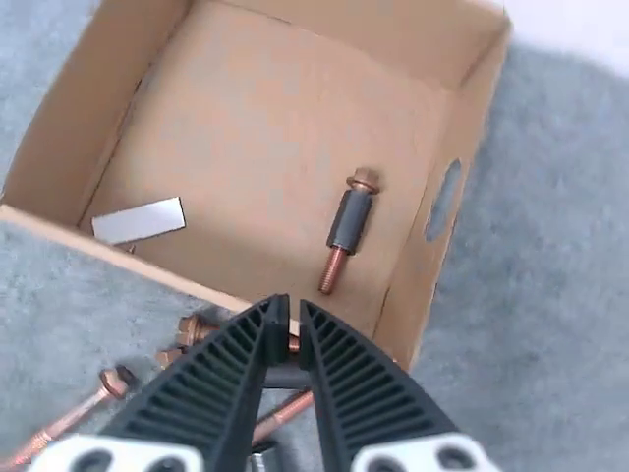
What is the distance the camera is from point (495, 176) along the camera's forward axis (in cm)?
28.1

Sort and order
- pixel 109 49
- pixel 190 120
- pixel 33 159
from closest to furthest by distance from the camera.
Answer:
pixel 33 159 → pixel 109 49 → pixel 190 120

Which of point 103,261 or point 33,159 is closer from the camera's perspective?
point 33,159

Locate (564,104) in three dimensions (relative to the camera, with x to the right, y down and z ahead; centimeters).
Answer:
(16.0, -8.7, 29.5)

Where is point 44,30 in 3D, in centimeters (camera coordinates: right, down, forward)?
(-17.3, -12.8, 27.5)

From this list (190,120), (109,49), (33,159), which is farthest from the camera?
(190,120)

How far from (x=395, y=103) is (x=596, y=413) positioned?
22.2 centimetres

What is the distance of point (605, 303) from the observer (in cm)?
27.3

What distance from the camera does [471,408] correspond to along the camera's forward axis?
0.254 m

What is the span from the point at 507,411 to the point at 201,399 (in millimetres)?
222

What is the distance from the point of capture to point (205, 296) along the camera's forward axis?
18.6 centimetres

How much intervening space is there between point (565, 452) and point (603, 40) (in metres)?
0.271

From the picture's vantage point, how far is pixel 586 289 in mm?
273

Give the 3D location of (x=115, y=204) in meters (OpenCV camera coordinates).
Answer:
(-0.119, -0.019, 0.255)

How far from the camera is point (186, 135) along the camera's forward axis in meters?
0.267

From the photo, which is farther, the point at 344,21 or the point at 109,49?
the point at 344,21

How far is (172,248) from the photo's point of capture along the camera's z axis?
0.832ft

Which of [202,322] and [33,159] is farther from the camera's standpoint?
[202,322]

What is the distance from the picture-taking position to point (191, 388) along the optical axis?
9.4cm

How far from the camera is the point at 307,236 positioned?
261 millimetres

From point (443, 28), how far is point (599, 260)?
171mm

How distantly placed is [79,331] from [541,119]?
0.308m

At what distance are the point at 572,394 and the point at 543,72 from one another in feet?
0.678
